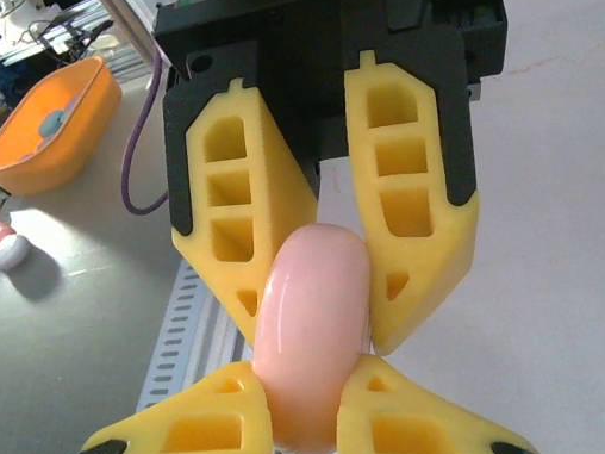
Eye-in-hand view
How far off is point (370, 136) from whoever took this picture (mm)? 100
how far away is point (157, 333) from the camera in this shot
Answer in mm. 417
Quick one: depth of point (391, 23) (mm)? 102
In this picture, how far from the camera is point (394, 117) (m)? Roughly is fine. 0.11
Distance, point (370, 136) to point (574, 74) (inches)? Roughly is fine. 16
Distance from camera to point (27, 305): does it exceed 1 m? no
